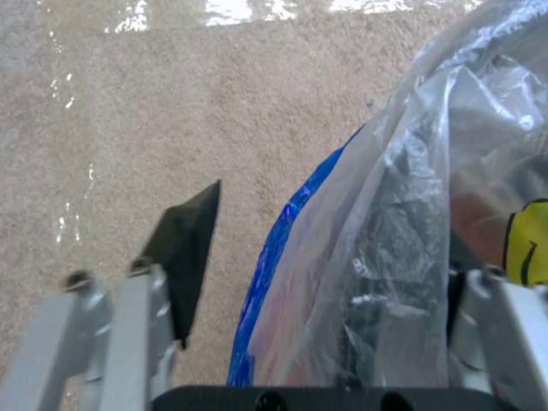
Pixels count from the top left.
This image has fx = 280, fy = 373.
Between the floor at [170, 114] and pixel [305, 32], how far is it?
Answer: 6.8 in
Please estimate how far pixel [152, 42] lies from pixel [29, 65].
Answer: 4.6 in
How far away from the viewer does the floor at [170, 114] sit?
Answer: 11.7 in
